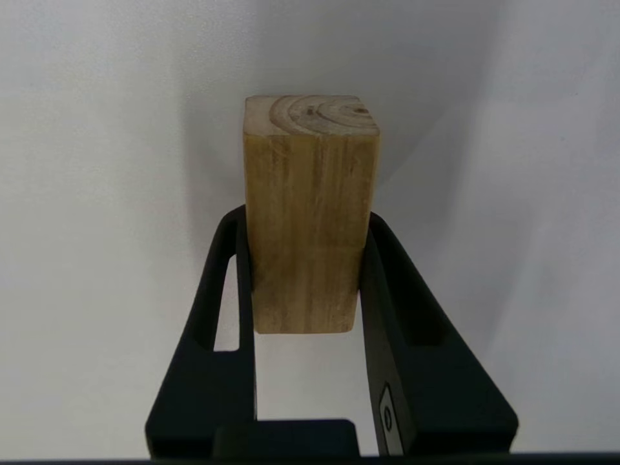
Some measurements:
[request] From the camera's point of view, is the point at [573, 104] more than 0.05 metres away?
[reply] yes
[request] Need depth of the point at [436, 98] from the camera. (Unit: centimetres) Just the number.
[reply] 11.7
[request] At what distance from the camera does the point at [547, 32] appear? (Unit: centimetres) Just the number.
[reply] 11.0
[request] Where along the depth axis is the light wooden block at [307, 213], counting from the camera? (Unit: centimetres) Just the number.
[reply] 9.5
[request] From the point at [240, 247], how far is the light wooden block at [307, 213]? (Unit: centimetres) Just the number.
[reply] 1.9
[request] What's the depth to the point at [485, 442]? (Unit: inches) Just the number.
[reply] 2.5
